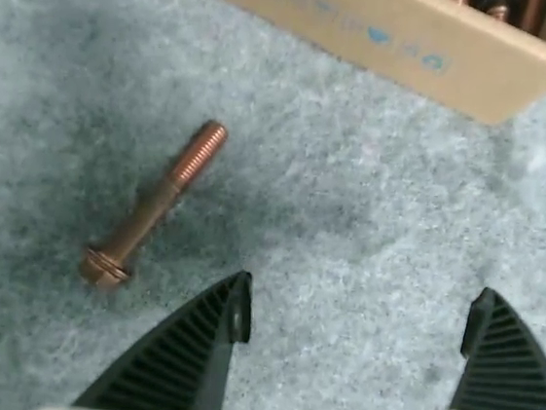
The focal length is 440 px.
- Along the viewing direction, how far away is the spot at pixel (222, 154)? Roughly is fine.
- 17 centimeters
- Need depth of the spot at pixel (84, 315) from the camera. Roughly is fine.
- 16 centimeters
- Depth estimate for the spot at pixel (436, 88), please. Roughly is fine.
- 17 centimeters
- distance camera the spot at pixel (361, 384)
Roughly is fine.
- 16 centimeters
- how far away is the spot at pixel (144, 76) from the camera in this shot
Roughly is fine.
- 18 centimeters
